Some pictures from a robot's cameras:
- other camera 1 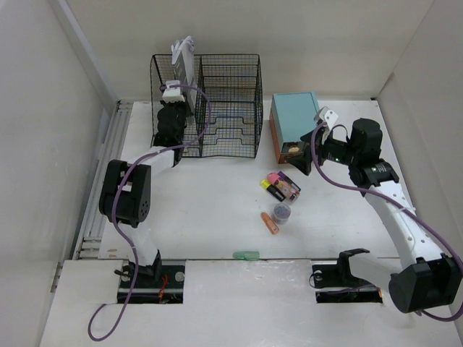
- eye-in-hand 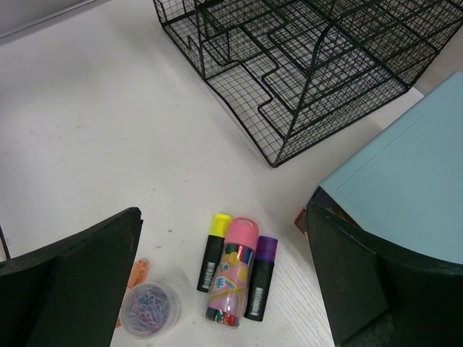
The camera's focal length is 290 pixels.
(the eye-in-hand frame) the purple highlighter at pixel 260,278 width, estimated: 26mm
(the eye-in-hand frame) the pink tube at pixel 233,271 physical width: 43mm
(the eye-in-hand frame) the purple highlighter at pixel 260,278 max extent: 103mm
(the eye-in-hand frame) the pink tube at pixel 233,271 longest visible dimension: 134mm
